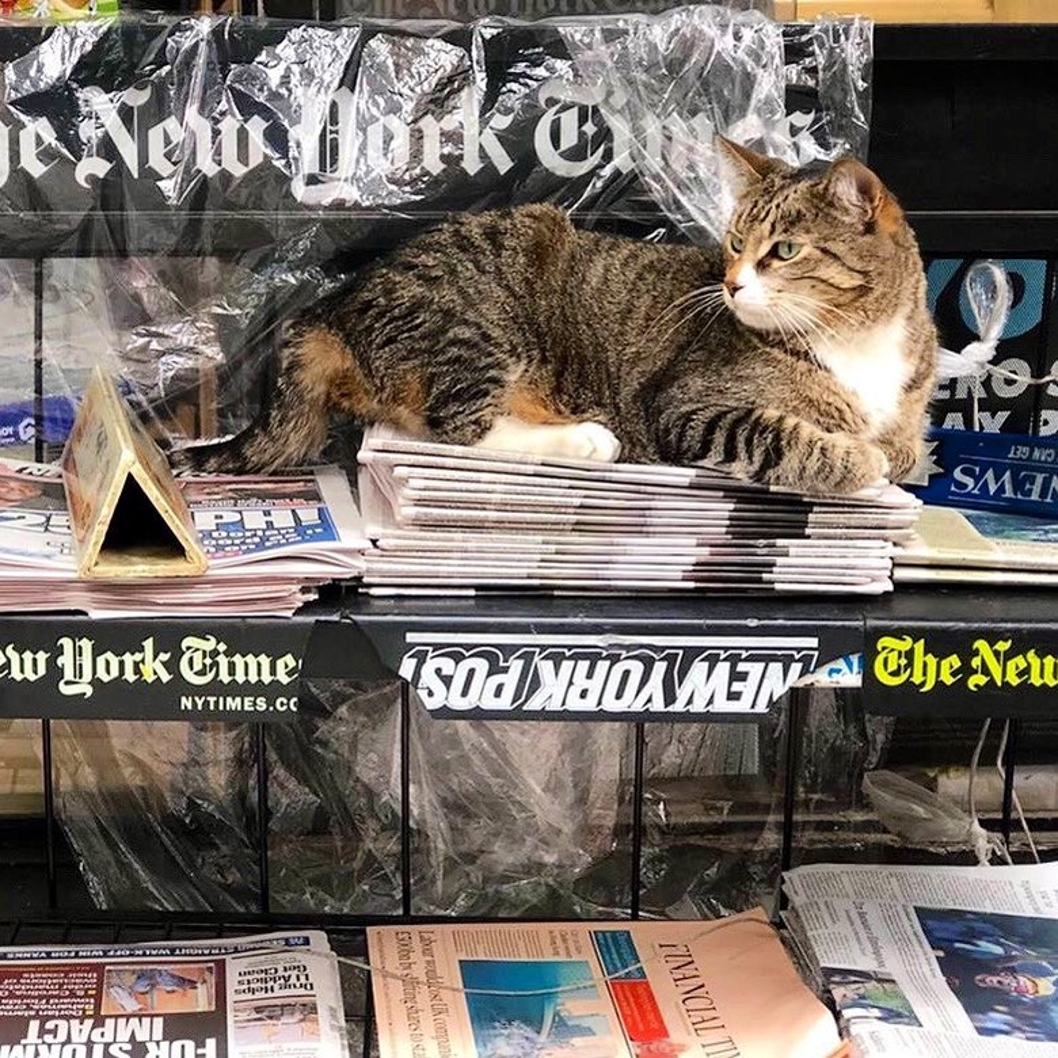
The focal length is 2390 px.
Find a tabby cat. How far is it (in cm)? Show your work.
Position in the image: (634, 342)
Edges: (178, 456), (927, 320)
Size in the image = sqrt((927 - 178)^2 + (456 - 320)^2) = 761 px
Physical size: about 45.8 cm
Distance from the camera = focal length * physical size / size in the image = 2390 * 45.8 / 761 = 143.8 cm
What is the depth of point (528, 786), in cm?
164.7
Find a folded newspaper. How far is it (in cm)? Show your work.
Position in the image: (608, 525)
Edges: (364, 513), (909, 537)
Size in the image = sqrt((909 - 364)^2 + (537 - 513)^2) = 546 px
Physical size: about 29.6 cm
Distance from the camera = focal length * physical size / size in the image = 2390 * 29.6 / 546 = 129.6 cm
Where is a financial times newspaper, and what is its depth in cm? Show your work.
Position in the image: (596, 992)
Edges: (372, 984), (828, 1012)
Size in the image = sqrt((828 - 372)^2 + (1012 - 984)^2) = 457 px
Physical size: about 27.4 cm
Distance from the camera = focal length * physical size / size in the image = 2390 * 27.4 / 457 = 143.3 cm
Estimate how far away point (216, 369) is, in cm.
155.9
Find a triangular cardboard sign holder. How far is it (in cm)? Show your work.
Position in the image: (125, 495)
Edges: (92, 373), (152, 577)
Size in the image = sqrt((152 - 92)^2 + (577 - 373)^2) = 213 px
Physical size: about 11.3 cm
Distance from the camera = focal length * physical size / size in the image = 2390 * 11.3 / 213 = 126.8 cm
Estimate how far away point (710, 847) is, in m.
1.686
